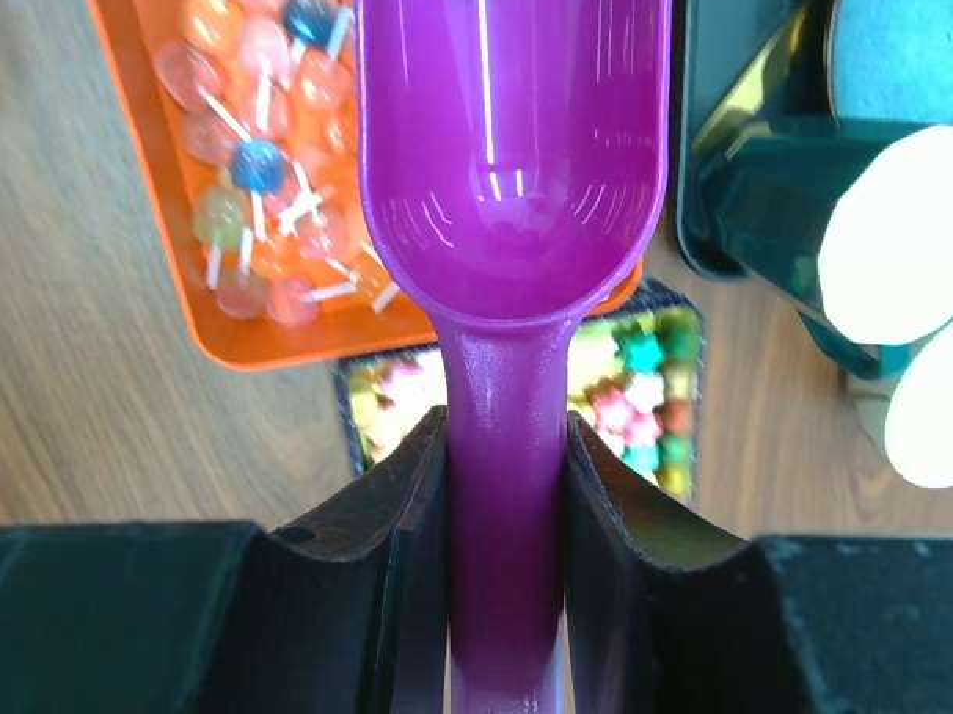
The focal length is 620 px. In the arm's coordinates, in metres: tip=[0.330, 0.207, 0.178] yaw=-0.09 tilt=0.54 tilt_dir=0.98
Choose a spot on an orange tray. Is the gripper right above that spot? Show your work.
Orange tray: pixel (132, 3)
Going straight down, the gripper lands at: (413, 253)
Gap right in the image ≈ -0.099 m
Gap up in the image ≈ 0.104 m
Image right, in the arm's axes = (cos(yaw), sin(yaw)) = (cos(-0.09), sin(-0.09)) = (0.996, -0.090)
Image up, in the arm's axes = (-sin(yaw), cos(yaw)) = (0.090, 0.996)
Move = gap right × image right + gap up × image up = -0.099 × (0.996, -0.090) + 0.104 × (0.090, 0.996) = (-0.089, 0.112) m
Goal = tip + move = (0.330, 0.207) + (-0.089, 0.112) = (0.241, 0.319) m
Length of the move = √((-0.089)² + 0.112²) = 0.143 m
Lined up (within 0.02 m)? 0.143 ≥ 0.02, so no
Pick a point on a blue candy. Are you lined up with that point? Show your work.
Blue candy: pixel (258, 160)
Going straight down, the gripper lands at: (413, 253)
Gap right in the image ≈ -0.062 m
Gap up in the image ≈ 0.047 m
Image right, in the arm's axes = (cos(yaw), sin(yaw)) = (cos(-0.09), sin(-0.09)) = (0.996, -0.090)
Image up, in the arm's axes = (-sin(yaw), cos(yaw)) = (0.090, 0.996)
Move = gap right × image right + gap up × image up = -0.062 × (0.996, -0.090) + 0.047 × (0.090, 0.996) = (-0.058, 0.052) m
Goal = tip + move = (0.330, 0.207) + (-0.058, 0.052) = (0.272, 0.259) m
Length of the move = √((-0.058)² + 0.052²) = 0.078 m
Lined up (within 0.02 m)? 0.078 ≥ 0.02, so no
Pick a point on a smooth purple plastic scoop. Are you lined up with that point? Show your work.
Smooth purple plastic scoop: pixel (512, 77)
Going straight down, the gripper lands at: (413, 253)
Gap right in the image ≈ -0.001 m
Gap up in the image ≈ 0.076 m
Image right, in the arm's axes = (cos(yaw), sin(yaw)) = (cos(-0.09), sin(-0.09)) = (0.996, -0.090)
Image up, in the arm's axes = (-sin(yaw), cos(yaw)) = (0.090, 0.996)
Move = gap right × image right + gap up × image up = -0.001 × (0.996, -0.090) + 0.076 × (0.090, 0.996) = (0.006, 0.076) m
Goal = tip + move = (0.330, 0.207) + (0.006, 0.076) = (0.336, 0.283) m
Length of the move = √(0.006² + 0.076²) = 0.076 m
Lined up (within 0.02 m)? 0.076 ≥ 0.02, so no
